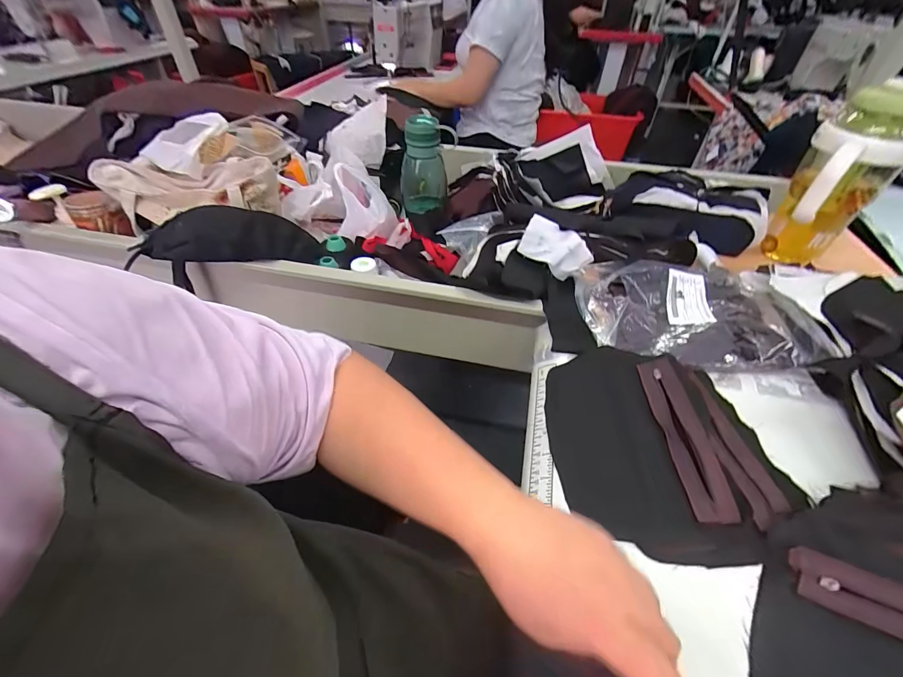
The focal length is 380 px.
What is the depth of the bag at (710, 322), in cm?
47.5
